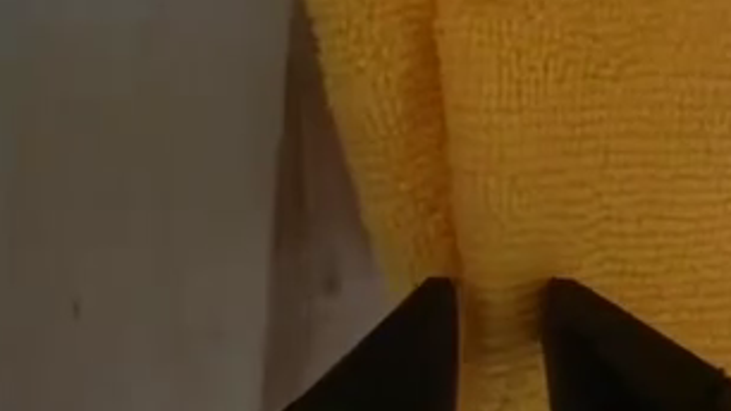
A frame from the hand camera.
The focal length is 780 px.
How much is the distance from the orange towel seen at column 498, row 290 to the surface at column 230, row 32? Reply in plain English.

5.0 centimeters or so.

Find the depth of the surface at column 230, row 32. Reply in plain English.

10.4 centimeters or so.

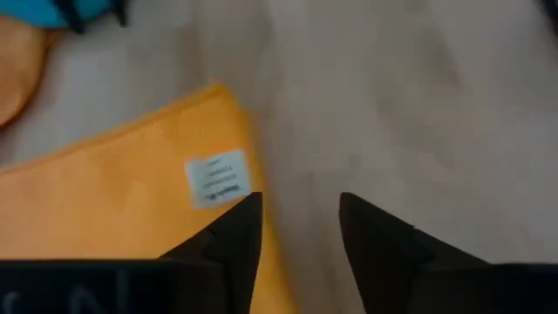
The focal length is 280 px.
How much is the distance from the surface at column 529, row 181 to the white sewn label seen at column 216, row 178? Reply in plain English.

14.2 centimeters or so.

Find the depth of the surface at column 70, row 187. Reply in plain English.

14.2 centimeters or so.

